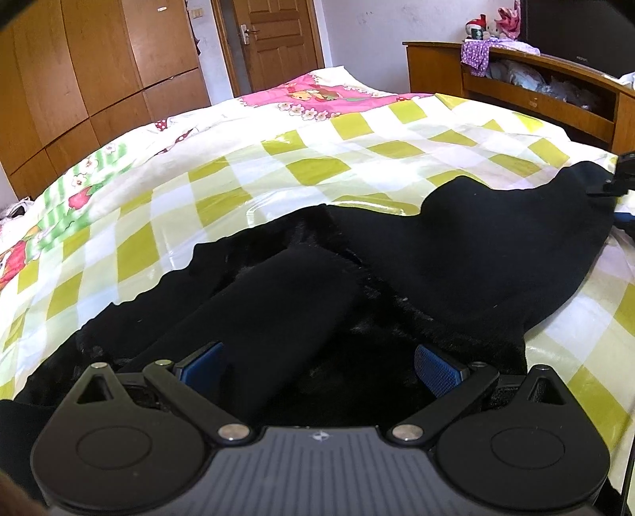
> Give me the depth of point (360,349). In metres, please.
about 0.157 m
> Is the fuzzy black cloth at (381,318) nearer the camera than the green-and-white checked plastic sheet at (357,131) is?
yes
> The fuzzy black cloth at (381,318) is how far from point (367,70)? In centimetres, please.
about 250.7 cm
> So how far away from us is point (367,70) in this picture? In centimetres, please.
about 198.4 cm
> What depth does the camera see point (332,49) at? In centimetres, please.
about 218.5 cm
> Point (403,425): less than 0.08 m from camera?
yes
